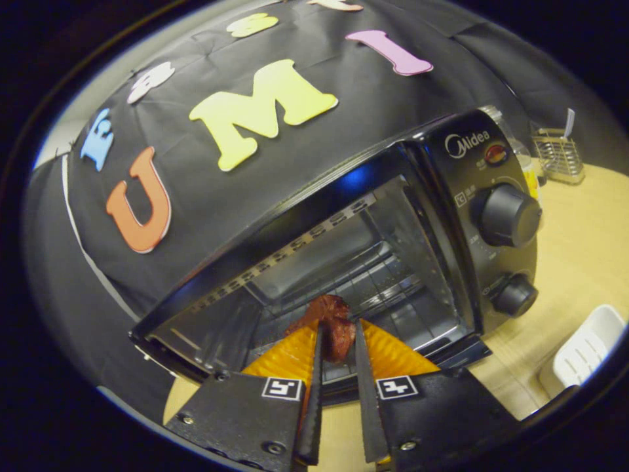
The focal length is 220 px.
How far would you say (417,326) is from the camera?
16.2 cm

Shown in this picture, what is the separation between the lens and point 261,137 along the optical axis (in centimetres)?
45.3

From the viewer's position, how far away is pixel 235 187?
1.567 ft

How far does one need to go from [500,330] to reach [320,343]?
0.176 metres

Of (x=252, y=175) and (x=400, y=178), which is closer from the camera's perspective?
(x=400, y=178)

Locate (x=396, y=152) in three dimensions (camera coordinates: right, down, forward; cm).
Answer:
(3.6, -4.3, 8.2)

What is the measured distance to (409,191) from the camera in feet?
0.295

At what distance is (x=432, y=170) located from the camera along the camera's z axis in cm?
7.7

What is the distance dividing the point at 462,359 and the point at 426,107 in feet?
2.054

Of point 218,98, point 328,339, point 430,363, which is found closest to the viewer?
point 430,363

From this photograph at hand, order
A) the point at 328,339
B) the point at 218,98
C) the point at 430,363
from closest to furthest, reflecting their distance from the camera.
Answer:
the point at 430,363 → the point at 328,339 → the point at 218,98

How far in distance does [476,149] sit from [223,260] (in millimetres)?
149

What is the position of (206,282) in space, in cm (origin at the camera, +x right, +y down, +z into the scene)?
(-7.1, 3.3, 12.0)

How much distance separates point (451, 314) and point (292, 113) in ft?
1.779

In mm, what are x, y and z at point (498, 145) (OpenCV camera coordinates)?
(91, -53, 65)

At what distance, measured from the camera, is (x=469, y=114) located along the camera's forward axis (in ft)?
0.206

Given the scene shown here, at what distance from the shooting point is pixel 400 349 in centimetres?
8.5

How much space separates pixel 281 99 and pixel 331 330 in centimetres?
56.2

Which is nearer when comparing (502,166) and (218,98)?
(502,166)

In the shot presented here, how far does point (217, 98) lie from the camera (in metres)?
0.423

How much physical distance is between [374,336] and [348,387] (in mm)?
102

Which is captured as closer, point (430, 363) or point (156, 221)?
point (430, 363)

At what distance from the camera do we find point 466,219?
0.081 m
